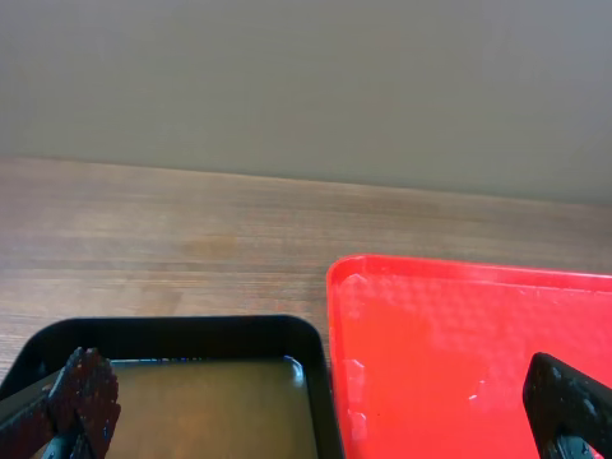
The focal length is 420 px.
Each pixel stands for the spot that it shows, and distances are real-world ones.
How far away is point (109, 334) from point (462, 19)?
53.3cm

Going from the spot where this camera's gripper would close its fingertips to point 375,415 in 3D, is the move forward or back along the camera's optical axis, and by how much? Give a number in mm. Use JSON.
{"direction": "forward", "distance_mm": 181}

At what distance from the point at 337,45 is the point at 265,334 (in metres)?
0.395

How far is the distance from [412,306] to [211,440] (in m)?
0.209

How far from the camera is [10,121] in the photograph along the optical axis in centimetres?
56.4

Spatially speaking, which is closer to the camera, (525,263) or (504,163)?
(525,263)

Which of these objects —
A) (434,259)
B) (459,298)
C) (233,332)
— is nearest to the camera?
(233,332)

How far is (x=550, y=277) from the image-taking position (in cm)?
42.2

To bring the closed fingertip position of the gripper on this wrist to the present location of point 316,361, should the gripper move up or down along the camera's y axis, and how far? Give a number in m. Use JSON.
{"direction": "down", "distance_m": 0.057}

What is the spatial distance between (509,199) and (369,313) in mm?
388

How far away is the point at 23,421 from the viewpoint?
0.069 m

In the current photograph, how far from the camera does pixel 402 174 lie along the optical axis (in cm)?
62.7

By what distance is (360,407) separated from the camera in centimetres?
28.1

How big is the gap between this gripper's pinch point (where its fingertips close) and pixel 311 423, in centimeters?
19.3

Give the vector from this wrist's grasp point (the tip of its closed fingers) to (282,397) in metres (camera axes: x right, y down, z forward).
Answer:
(-0.018, 0.080, 0.187)

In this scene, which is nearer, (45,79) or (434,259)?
(434,259)

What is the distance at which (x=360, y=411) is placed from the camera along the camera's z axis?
278mm

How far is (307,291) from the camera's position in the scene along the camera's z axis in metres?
0.388

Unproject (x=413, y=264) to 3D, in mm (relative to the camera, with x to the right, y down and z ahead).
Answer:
(111, 36, 421)

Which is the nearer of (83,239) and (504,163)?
(83,239)

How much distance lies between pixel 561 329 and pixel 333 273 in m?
0.216

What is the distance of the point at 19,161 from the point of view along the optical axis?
0.568 metres

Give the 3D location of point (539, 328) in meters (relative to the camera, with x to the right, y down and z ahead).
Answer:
(0.214, 0.090, 0.368)

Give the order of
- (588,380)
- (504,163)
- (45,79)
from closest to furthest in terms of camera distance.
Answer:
(588,380) → (45,79) → (504,163)

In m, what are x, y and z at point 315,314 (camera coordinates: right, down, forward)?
(0.009, 0.074, 0.360)

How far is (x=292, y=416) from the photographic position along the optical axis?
269 millimetres

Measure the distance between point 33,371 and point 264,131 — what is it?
16.15 inches
